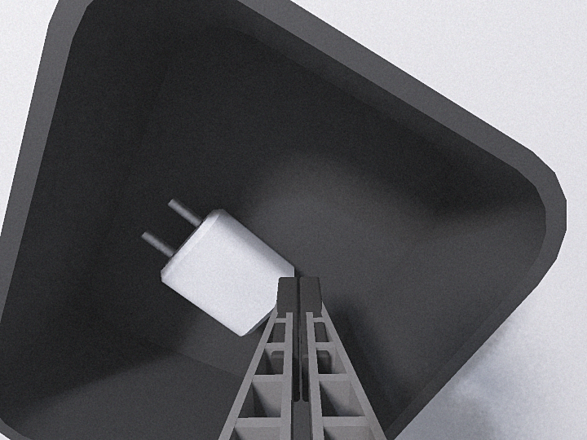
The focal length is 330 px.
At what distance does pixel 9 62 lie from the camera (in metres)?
0.125

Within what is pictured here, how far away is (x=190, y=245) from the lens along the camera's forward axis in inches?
4.92

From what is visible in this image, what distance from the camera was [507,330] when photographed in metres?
0.171

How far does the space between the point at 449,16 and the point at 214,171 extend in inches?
4.22

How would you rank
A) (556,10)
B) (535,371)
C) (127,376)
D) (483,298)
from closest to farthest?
(483,298)
(556,10)
(127,376)
(535,371)

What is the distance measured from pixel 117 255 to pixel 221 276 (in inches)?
2.29

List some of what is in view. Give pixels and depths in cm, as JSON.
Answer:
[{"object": "plug", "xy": [223, 269], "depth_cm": 12.8}, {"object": "bin", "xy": [284, 174], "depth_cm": 13.8}]

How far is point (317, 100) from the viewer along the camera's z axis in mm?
127

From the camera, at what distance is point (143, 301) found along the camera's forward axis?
161 mm

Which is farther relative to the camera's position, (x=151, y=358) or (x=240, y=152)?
(x=151, y=358)

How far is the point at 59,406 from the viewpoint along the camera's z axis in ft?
0.410

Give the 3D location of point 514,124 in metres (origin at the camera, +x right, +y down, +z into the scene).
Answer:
(0.091, -0.039, 0.134)

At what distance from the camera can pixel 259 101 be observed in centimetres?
12.8

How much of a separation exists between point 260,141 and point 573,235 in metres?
0.150

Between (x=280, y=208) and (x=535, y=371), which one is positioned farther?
(x=535, y=371)

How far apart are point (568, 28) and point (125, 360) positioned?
0.230 meters

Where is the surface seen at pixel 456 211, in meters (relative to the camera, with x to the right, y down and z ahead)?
(0.064, -0.003, 0.129)

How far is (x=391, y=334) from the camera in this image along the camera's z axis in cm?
13.2
